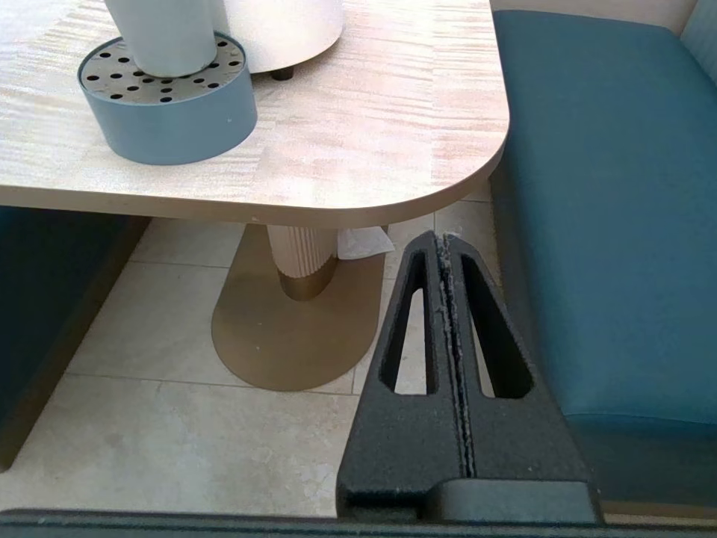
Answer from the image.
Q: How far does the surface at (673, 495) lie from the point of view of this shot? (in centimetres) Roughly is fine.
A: 72
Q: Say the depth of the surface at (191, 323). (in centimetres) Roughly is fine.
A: 116
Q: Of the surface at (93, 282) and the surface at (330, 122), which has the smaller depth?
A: surface at (330, 122)
